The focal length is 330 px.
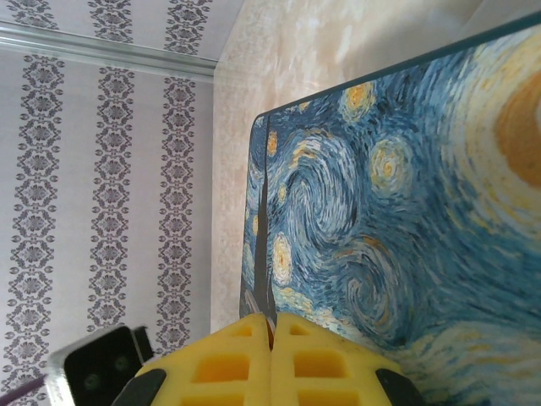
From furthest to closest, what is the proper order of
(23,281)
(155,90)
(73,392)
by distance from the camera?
(155,90)
(23,281)
(73,392)

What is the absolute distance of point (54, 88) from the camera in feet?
2.191

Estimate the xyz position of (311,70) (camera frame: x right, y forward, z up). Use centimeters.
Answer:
(3.6, 29.0, 11.9)

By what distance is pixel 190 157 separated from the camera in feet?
2.486

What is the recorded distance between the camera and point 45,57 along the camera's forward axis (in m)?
0.666

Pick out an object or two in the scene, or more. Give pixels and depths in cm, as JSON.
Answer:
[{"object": "box", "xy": [396, 168], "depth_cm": 7.9}]

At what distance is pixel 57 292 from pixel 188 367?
0.719 metres

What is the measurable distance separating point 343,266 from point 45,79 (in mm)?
787

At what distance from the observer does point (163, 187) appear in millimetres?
733

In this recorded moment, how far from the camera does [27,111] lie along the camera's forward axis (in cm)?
64.8

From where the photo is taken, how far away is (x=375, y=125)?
0.087 m

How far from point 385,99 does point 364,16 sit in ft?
0.557

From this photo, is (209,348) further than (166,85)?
No

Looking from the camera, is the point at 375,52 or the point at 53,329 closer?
the point at 375,52

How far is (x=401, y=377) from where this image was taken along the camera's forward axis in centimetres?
6.1

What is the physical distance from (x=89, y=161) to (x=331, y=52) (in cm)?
60.0

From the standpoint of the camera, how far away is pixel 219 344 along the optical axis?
7.4 centimetres

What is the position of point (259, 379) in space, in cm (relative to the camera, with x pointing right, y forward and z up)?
(-0.2, 6.1, -3.2)
